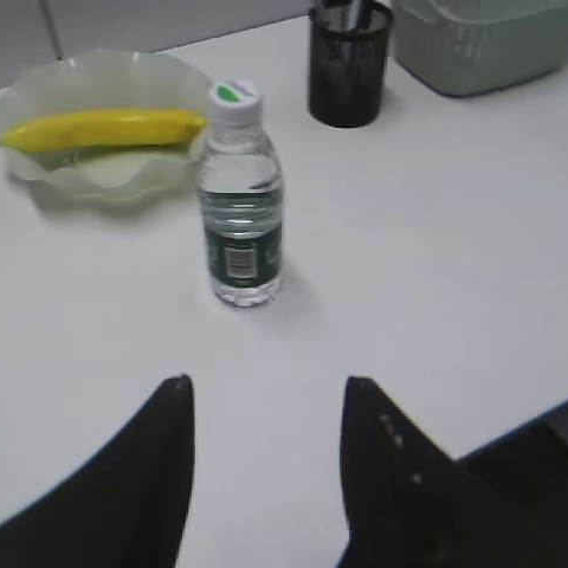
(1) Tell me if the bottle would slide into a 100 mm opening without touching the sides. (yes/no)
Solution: yes
